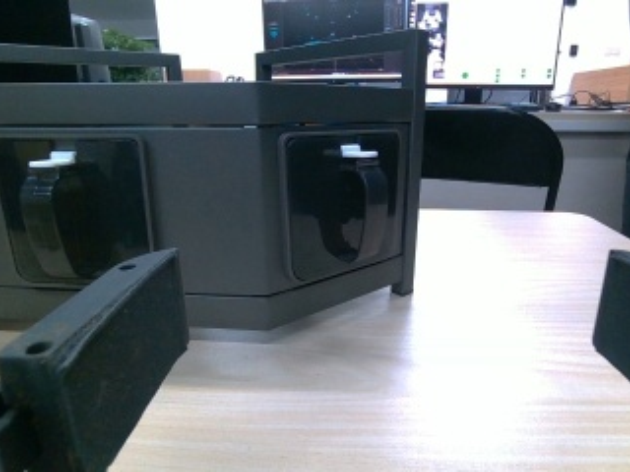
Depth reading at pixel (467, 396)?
about 7 in

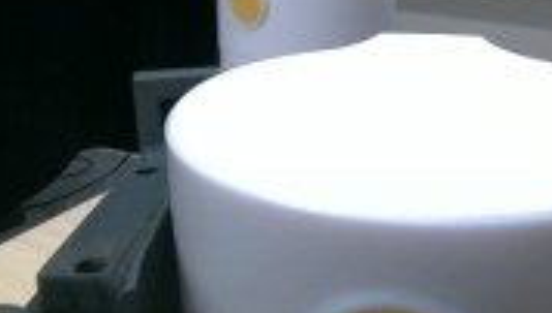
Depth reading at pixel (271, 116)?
about 3 in

